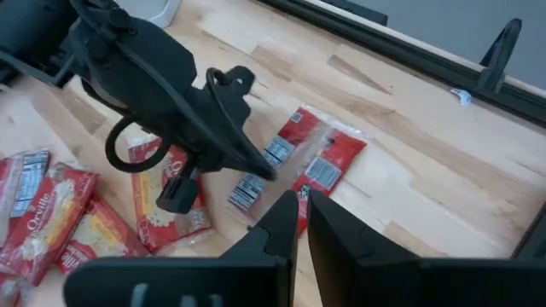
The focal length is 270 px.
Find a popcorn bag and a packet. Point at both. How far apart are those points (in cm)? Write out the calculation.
Popcorn bag: pixel (46, 226), depth ≈ 39.4 cm
Packet: pixel (316, 146), depth ≈ 34.9 cm
Offset across the image ≈ 40.2 cm
Depth offset = 39.4 - 34.9 = 4.5 cm
Straight-line distance = √(offset across the image² + depth offset²) = √(40.2² + 4.5²) = 40.5 cm
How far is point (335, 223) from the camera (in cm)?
7.8
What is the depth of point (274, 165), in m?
0.355
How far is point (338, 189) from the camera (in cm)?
33.4
